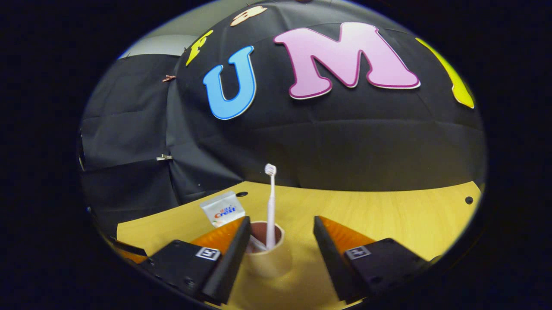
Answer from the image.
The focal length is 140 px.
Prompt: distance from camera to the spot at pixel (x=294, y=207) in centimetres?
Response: 36.0

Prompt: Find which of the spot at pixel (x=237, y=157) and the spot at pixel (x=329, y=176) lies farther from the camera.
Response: spot at pixel (x=237, y=157)

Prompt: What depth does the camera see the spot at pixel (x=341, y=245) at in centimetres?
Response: 7.6

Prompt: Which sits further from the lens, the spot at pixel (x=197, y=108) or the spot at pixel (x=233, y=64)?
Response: spot at pixel (x=197, y=108)

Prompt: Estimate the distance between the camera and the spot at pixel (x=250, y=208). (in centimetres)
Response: 40.4

